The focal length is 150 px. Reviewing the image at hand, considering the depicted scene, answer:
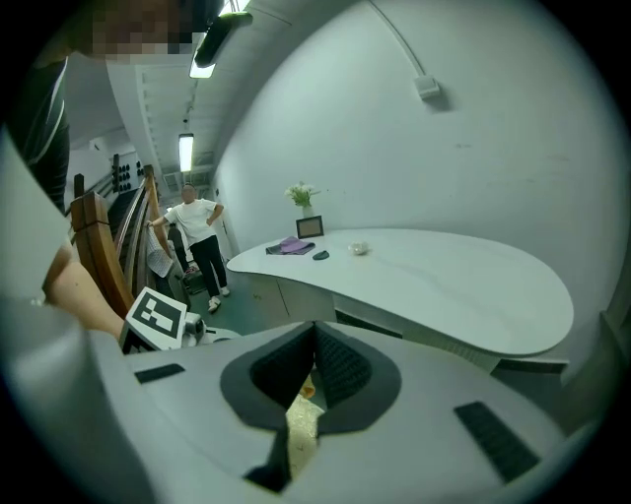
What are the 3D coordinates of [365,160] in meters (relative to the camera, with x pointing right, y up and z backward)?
(0.241, 0.434, -0.645)

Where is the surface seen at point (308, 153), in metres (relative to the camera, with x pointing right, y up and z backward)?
(-0.049, 0.627, -0.864)

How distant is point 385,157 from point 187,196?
2.27 meters

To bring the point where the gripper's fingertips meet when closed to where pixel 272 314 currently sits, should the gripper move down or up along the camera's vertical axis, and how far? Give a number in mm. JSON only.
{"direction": "down", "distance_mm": 251}

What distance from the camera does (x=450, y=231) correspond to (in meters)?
0.49

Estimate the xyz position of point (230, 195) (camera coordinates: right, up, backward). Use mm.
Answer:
(-1448, 927, -2249)

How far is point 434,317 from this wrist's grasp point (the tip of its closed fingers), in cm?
17.5

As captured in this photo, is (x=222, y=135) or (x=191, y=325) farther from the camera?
(x=222, y=135)

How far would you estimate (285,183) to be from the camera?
3.679ft

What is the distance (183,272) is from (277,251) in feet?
8.99

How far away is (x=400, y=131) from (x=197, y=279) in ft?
10.26

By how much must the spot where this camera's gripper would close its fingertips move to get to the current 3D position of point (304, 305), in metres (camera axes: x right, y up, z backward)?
(-0.044, -0.195, -0.531)

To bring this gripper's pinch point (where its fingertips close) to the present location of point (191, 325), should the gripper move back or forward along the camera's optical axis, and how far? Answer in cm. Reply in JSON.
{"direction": "forward", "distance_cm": 3.2}

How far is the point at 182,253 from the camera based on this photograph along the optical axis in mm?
2193

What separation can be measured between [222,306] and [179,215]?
1.36 metres

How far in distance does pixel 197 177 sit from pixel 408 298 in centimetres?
468.8

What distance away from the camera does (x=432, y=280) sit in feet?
0.77

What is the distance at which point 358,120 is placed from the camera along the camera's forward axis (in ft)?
1.91

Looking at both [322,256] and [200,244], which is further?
[200,244]

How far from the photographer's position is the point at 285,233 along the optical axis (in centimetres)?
135.3

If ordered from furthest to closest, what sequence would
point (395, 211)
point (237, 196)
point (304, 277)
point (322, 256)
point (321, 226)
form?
point (237, 196), point (321, 226), point (395, 211), point (322, 256), point (304, 277)

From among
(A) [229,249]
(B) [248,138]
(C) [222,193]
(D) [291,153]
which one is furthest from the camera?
(A) [229,249]

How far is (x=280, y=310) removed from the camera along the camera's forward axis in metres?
0.63

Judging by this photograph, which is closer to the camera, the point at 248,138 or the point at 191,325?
the point at 191,325

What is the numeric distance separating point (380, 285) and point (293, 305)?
0.46 m

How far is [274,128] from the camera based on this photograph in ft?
3.25

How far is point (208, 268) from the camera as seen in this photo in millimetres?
1838
